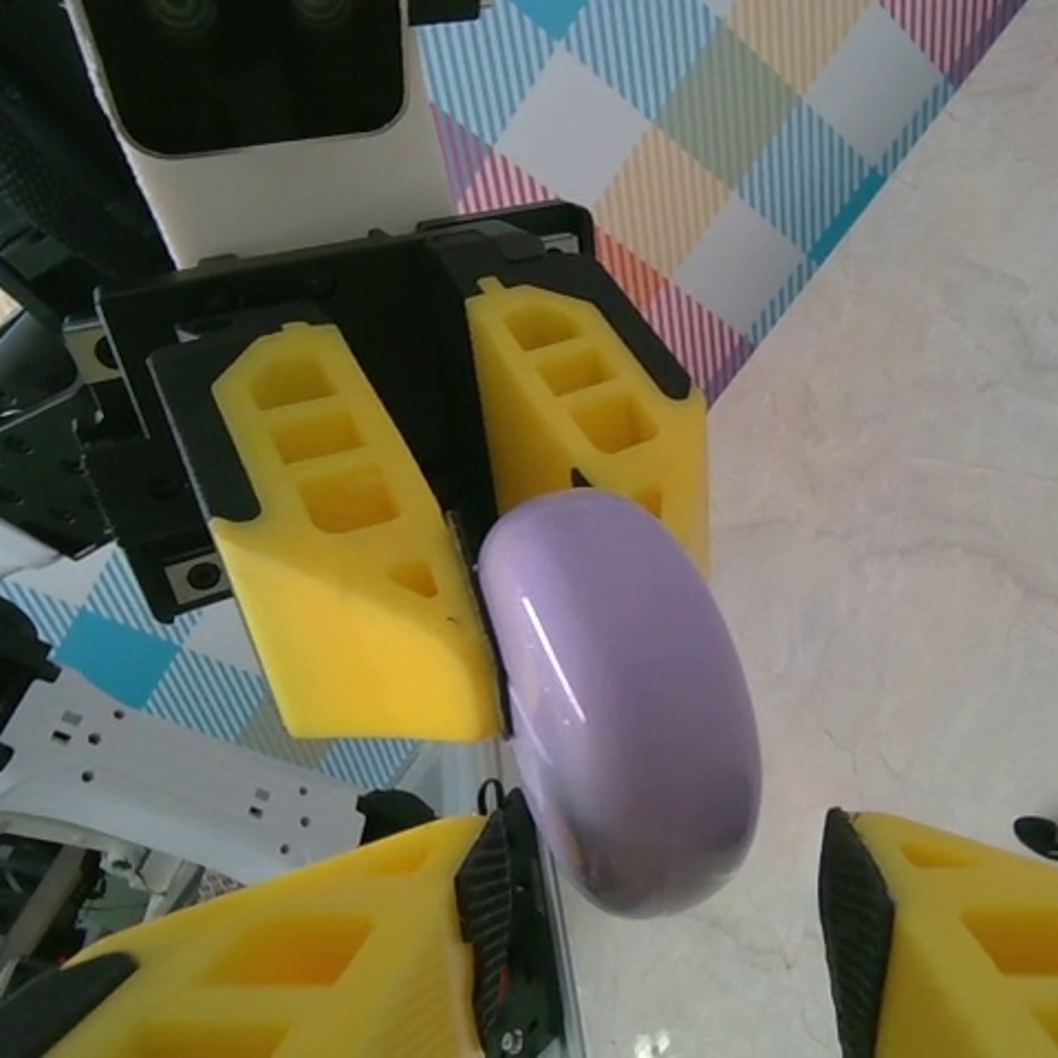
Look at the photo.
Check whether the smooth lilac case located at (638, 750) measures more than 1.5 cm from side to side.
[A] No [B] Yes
[B] Yes
